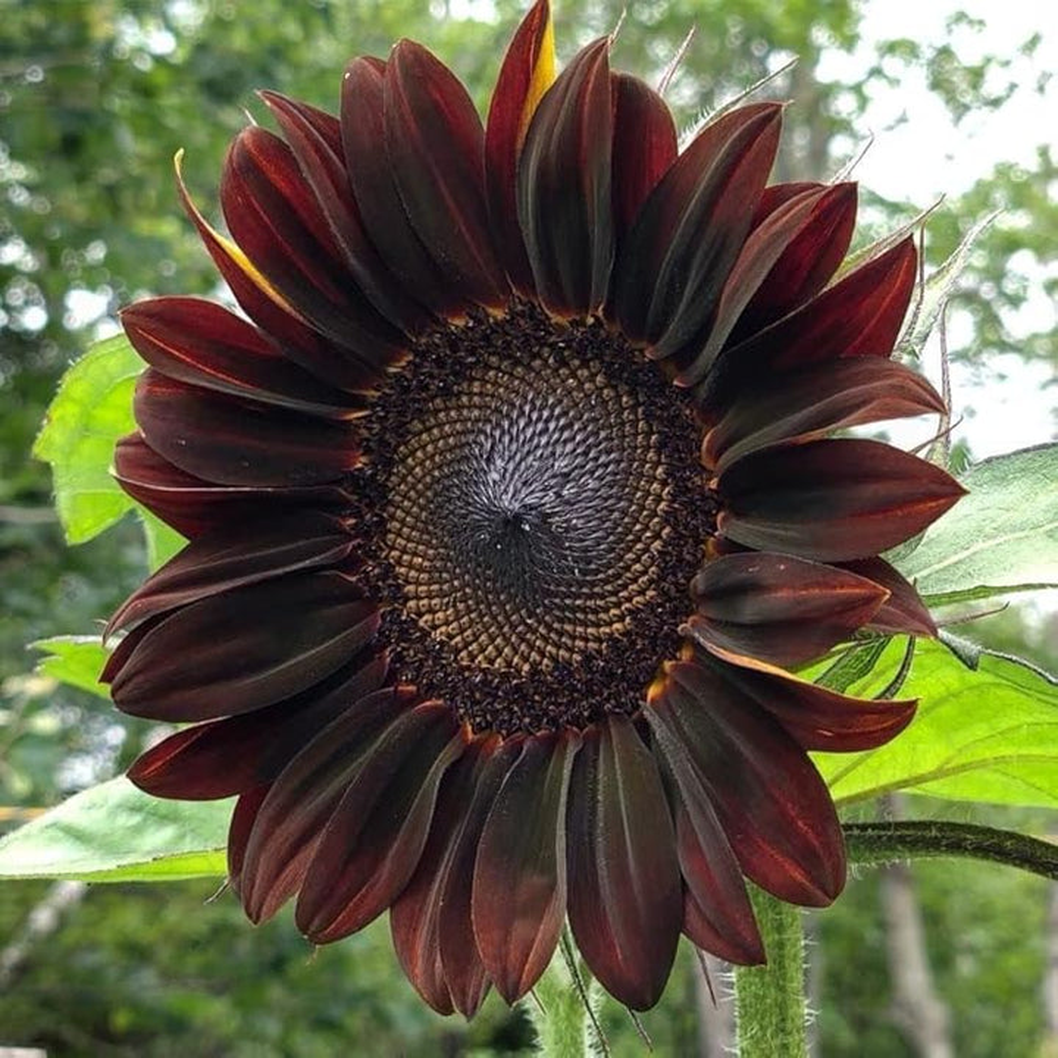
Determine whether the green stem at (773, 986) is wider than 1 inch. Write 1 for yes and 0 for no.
0
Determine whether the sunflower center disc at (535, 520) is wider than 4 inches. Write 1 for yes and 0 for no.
0
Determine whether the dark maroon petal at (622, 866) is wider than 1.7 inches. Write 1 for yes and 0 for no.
0
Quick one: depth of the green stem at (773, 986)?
41.2 centimeters.
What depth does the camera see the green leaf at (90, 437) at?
48.9 centimeters.
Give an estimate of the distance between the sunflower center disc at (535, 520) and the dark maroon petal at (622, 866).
7.4 centimeters.
